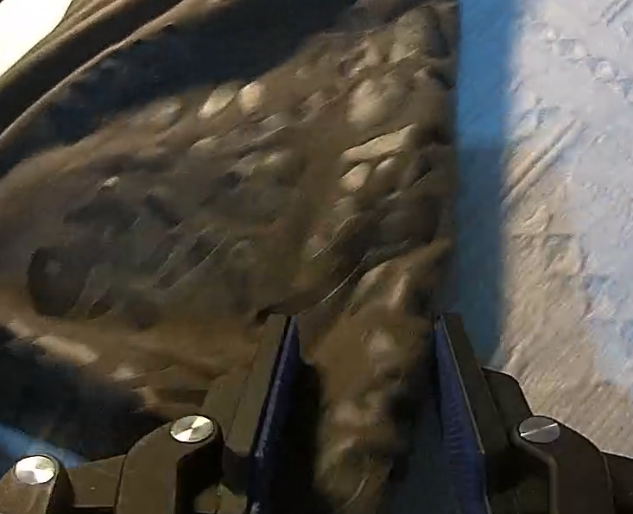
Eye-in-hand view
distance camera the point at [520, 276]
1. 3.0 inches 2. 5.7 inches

2

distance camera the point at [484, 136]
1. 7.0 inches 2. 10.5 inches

1

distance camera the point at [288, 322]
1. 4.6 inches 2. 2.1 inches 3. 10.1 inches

1

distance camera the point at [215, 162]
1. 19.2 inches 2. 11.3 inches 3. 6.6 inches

3

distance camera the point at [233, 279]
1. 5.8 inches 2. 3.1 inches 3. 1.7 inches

1

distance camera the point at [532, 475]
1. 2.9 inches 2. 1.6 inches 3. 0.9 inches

1

